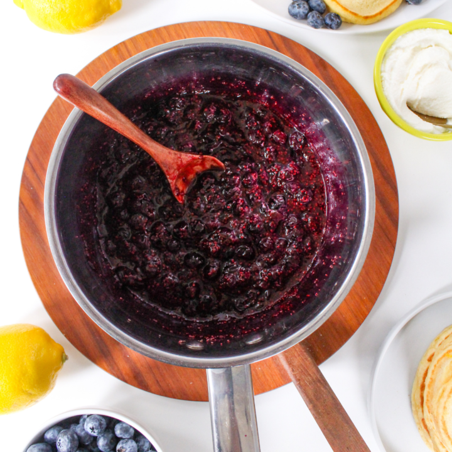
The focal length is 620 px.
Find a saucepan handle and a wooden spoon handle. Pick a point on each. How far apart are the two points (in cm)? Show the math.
Saucepan handle: pixel (233, 409), depth ≈ 38.1 cm
Wooden spoon handle: pixel (103, 112), depth ≈ 38.5 cm
Offset across the image ≈ 19.9 cm
Depth offset = 38.5 - 38.1 = 0.4 cm
Total distance = √(offset across the image² + depth offset²) = √(19.9² + 0.4²) = 19.9 cm
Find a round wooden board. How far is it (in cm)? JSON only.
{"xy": [160, 370], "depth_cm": 44.3}
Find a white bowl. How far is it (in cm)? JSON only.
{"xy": [93, 411], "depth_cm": 43.0}
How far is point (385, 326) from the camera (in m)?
0.46
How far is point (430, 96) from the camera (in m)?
0.44
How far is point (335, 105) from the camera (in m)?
0.40
